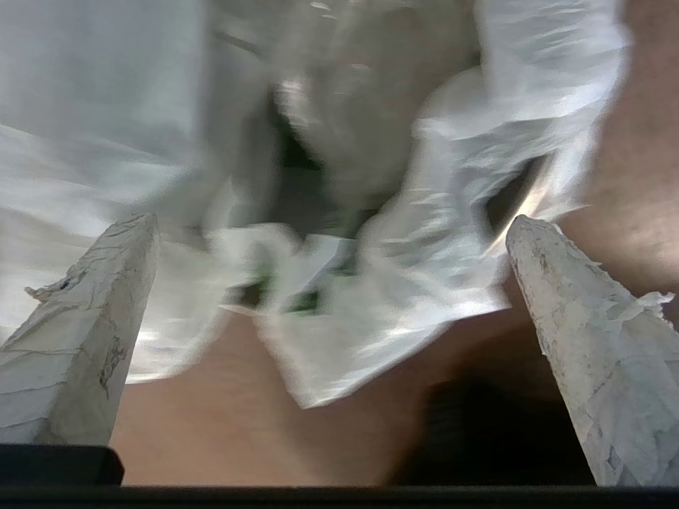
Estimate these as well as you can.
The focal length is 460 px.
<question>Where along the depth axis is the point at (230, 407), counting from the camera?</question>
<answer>Around 782 mm.</answer>
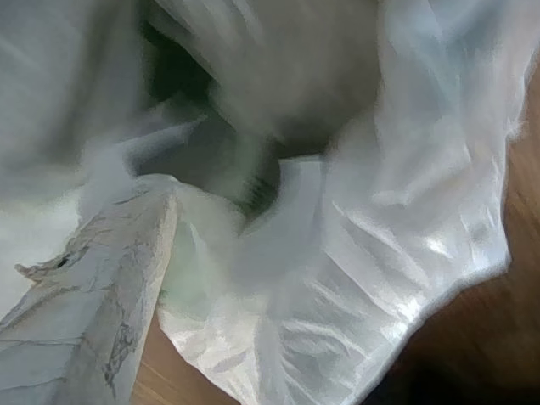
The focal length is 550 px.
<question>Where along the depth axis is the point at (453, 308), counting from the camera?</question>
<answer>Around 522 mm.</answer>
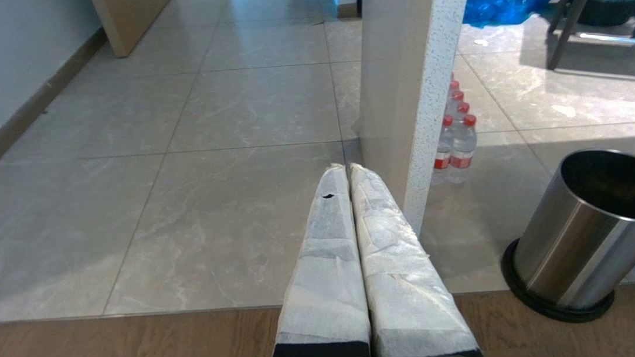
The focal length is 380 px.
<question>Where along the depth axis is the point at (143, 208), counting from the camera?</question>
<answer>Around 1165 mm.</answer>
